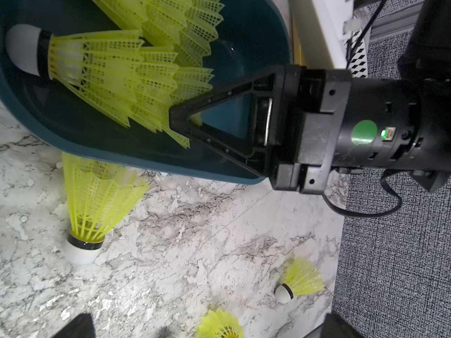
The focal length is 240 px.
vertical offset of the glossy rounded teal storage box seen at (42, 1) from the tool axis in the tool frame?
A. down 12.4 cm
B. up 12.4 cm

B

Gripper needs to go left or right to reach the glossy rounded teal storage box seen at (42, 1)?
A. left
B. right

A

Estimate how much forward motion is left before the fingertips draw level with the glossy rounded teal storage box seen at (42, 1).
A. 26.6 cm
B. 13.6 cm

B

